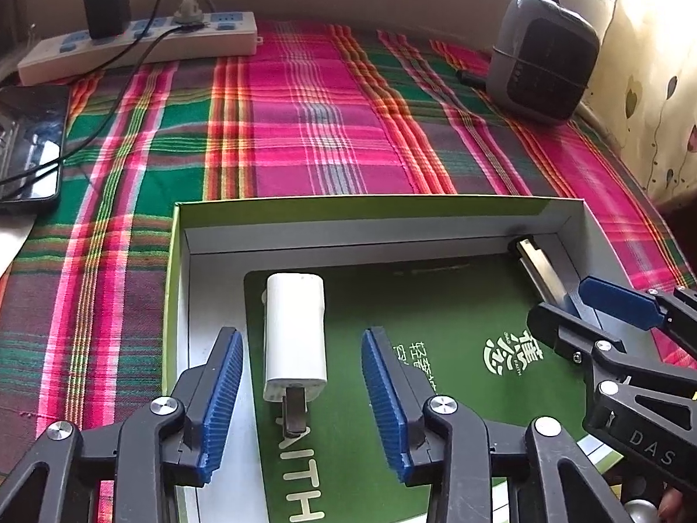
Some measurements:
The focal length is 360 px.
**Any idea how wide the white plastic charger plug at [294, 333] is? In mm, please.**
roughly 19 mm

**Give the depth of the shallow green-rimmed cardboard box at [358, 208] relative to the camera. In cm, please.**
15.8 cm, roughly.

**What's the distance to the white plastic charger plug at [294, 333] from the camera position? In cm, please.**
Estimated at 11.4 cm.

